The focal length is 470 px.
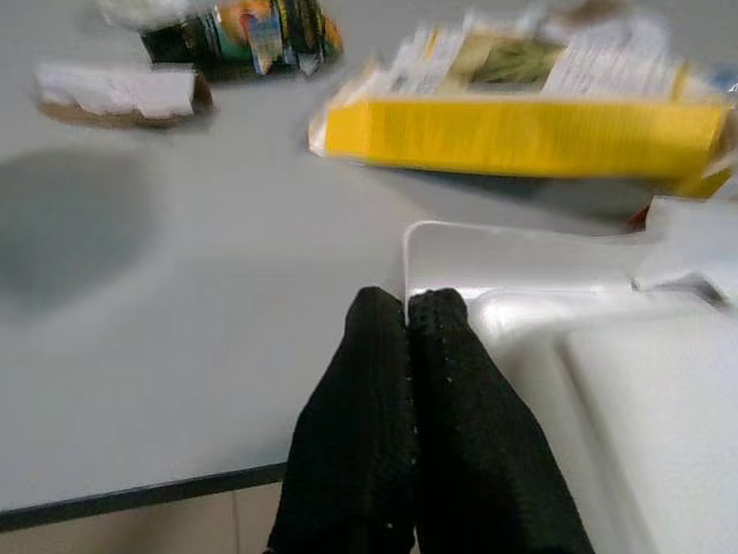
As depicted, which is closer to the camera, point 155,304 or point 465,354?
point 465,354

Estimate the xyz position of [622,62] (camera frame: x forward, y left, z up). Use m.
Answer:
(0.218, -0.118, 0.097)

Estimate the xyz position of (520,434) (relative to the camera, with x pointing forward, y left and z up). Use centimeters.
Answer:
(5.9, -1.9, -2.1)

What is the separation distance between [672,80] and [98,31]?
0.343m

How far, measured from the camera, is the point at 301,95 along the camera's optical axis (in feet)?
0.941

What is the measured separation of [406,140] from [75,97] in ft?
0.584

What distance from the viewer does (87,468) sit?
0.442 feet

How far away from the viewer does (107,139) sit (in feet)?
0.788

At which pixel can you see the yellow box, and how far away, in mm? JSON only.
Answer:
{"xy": [520, 133], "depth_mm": 193}

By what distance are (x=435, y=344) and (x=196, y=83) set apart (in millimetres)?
230

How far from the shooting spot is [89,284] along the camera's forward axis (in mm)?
176

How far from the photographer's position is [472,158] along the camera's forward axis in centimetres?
20.3

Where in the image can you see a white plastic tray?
(542, 299)

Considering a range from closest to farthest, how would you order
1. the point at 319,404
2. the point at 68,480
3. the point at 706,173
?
the point at 319,404 < the point at 68,480 < the point at 706,173

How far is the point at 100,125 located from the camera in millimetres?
247

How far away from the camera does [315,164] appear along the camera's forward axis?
0.241m

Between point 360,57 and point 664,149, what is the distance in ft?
0.717

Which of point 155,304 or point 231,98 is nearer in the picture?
point 155,304

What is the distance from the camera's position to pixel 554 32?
1.028 feet
